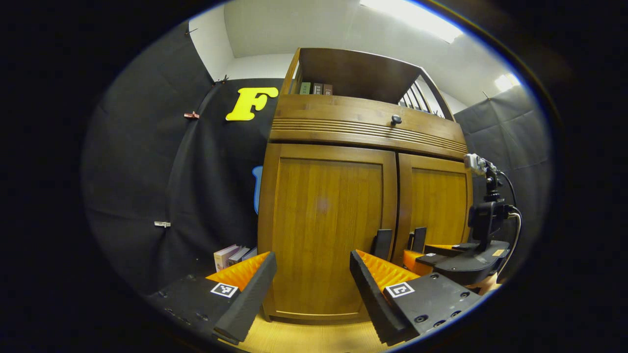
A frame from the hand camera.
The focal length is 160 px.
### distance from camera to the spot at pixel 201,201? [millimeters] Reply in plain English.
The camera is separated from the spot at pixel 201,201 by 691 millimetres.

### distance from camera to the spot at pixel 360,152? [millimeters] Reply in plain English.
The camera is separated from the spot at pixel 360,152 by 311 millimetres.

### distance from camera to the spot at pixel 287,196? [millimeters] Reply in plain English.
The camera is separated from the spot at pixel 287,196 by 300 millimetres.

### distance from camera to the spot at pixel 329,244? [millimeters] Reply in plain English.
The camera is separated from the spot at pixel 329,244 by 284 millimetres.

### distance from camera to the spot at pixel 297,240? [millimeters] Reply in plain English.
The camera is separated from the spot at pixel 297,240 by 286 millimetres.

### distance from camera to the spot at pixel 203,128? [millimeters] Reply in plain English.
The camera is separated from the spot at pixel 203,128 by 740 millimetres.

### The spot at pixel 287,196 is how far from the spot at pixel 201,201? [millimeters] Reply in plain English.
In the real scene, the spot at pixel 201,201 and the spot at pixel 287,196 are separated by 680 millimetres, point to point.

